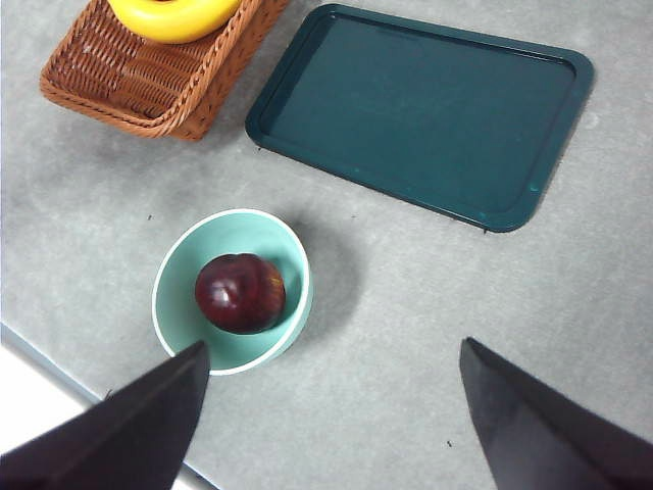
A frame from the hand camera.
Moving forward 20 inches along where it's aimed, does the hand stay short of the plum?
=> No
Which direction and how far sideways to align the fingertips with the plum (inches)? Number only. Count right as positive.
=> -2.6
